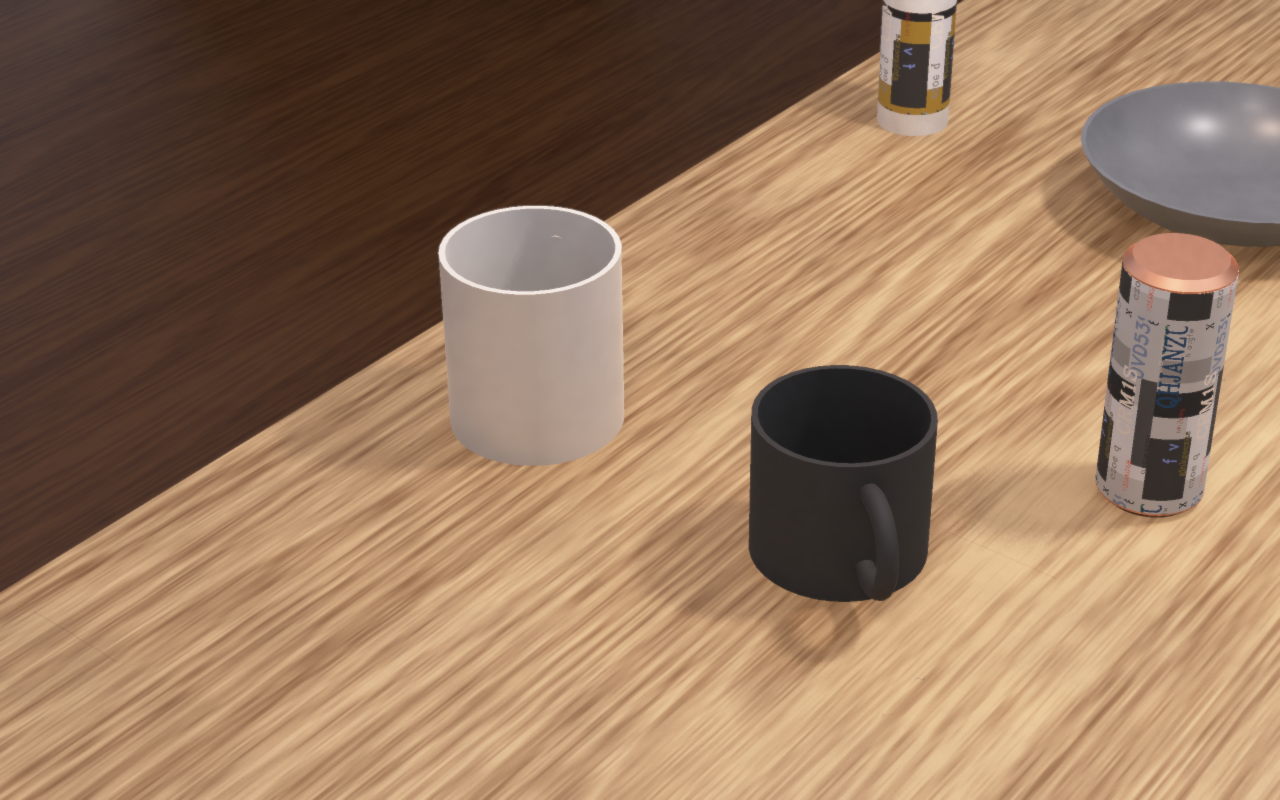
What's the range from the camera to the mug near <841, 505> (feet)? No need to be exact. 3 feet, roughly.
Identify the one closer to the camera: point <926, 520> or point <206, 158>. Point <926, 520> sits closer.
In this picture, how far from the camera is the can near <1165, 373> (feet)? No need to be exact. Depth: 3 feet.
More than 2 feet between the camera and point <1245, 284>? yes
how far between point <206, 158> and the mug near <841, 505>
I need it in feet. No need to be exact. The distance is about 8 feet.
For this image, determine the depth of point <867, 168>. I need it in feet. No need to be exact. About 5 feet from the camera.
How much distance separates the camera from point <474, 281> (feet)? No need to be exact. I'd say 4 feet.
How far is point <474, 281> from the can near <1165, 373> (feet)? No need to be exact. Just about 1 foot.
